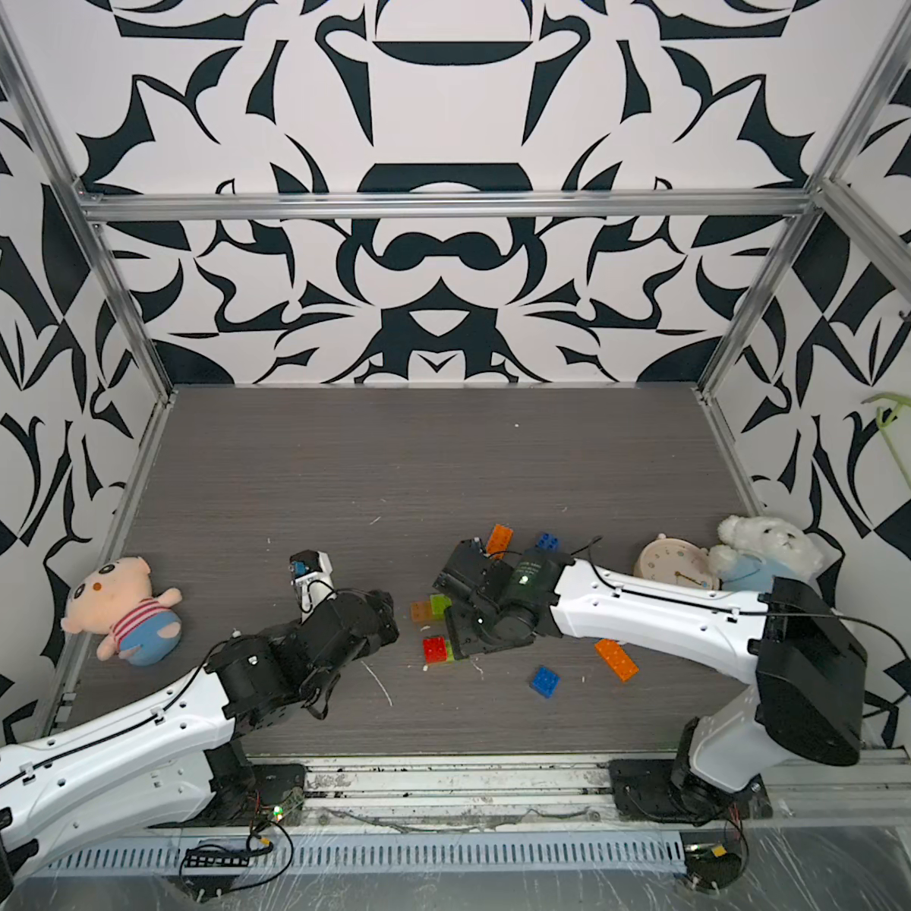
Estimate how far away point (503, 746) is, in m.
0.795
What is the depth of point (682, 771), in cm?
65.6
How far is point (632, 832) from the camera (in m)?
0.729
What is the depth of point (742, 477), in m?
1.149
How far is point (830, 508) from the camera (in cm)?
93.0
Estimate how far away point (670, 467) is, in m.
1.131
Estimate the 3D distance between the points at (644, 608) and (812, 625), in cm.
12.4
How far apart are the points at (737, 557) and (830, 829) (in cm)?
35.2
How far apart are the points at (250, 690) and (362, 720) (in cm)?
32.7
